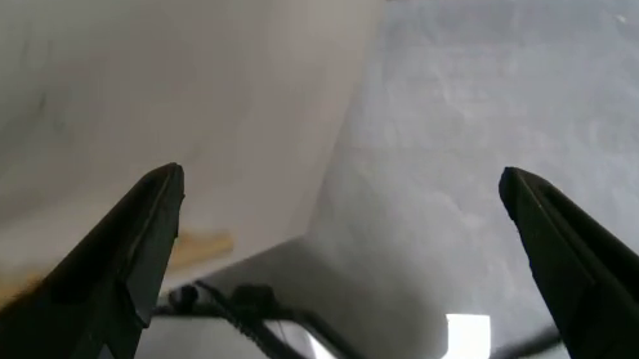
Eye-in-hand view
the point at x=512, y=107 z distance from camera (inches) ... 30
the point at x=501, y=234 distance to camera (inches) ... 29
the point at x=501, y=234 ↔ the point at x=370, y=335 distance (inches) ... 12
camera range to the point at x=515, y=272 (inches) ... 29
the point at x=370, y=335 depth estimate (inches) ... 30
sensor-to-point at x=437, y=303 distance (inches) ... 30
the point at x=427, y=252 distance from lens (inches) ... 30
